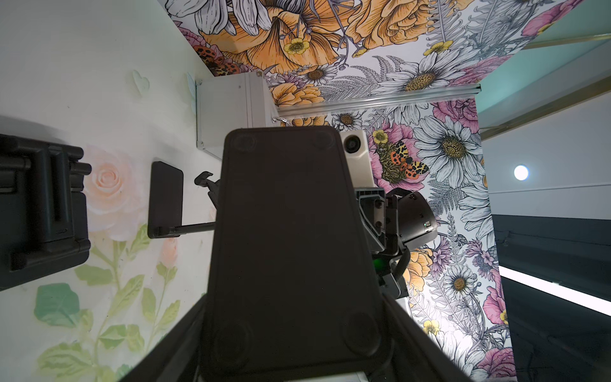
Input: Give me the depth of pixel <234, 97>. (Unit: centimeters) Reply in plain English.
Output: The distance from the camera to pixel <234, 97> is 48.8 centimeters.
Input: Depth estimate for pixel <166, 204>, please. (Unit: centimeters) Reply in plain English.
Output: Measured from the camera, pixel <166, 204> is 35.6 centimeters away.
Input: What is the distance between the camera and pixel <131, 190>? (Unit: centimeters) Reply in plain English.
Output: In this image, the depth of pixel <131, 190> is roughly 29.9 centimeters.
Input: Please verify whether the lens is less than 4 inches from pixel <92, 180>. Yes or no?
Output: no
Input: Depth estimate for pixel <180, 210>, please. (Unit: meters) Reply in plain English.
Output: Pixel <180, 210> lies at roughly 0.390 meters from the camera.
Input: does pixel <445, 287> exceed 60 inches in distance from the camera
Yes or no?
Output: no
